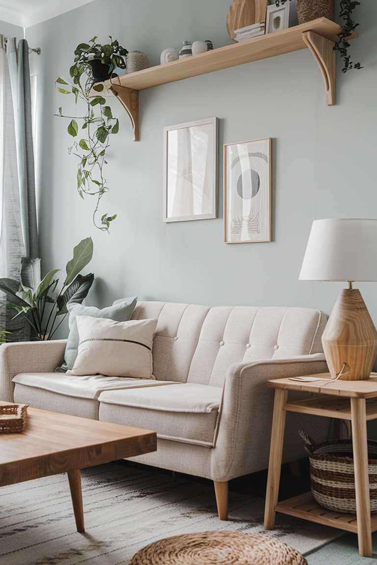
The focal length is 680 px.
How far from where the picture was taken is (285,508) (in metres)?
2.53

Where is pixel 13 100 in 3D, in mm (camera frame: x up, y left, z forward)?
(1279, 1231, 4765)

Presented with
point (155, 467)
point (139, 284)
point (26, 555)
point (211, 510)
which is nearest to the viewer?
point (26, 555)

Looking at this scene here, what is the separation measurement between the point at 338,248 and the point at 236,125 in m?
1.28

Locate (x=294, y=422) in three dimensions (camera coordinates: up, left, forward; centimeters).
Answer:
(-60, -45, 290)

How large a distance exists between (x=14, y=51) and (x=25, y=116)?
48cm

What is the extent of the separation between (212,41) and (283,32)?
701 mm

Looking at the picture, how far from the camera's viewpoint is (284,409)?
8.34 ft

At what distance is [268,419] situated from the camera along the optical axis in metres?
2.67

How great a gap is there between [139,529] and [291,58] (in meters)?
2.31

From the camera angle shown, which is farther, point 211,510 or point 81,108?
point 81,108

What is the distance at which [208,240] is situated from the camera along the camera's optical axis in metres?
3.75

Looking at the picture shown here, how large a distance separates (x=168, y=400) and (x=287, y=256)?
1.04 metres

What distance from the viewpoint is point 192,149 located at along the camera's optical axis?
3.81 metres

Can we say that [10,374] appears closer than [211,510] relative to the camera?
No

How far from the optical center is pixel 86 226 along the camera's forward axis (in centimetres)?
447

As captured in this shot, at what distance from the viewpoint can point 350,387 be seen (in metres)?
2.40

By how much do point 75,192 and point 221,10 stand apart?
60.8 inches

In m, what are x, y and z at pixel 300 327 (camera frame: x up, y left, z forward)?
(-0.20, -0.50, 3.06)

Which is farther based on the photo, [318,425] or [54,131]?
[54,131]

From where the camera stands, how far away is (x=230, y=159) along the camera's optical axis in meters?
3.62

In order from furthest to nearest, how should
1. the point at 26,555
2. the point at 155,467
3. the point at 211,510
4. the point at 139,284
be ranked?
the point at 139,284 → the point at 155,467 → the point at 211,510 → the point at 26,555

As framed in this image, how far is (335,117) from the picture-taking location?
3.21m
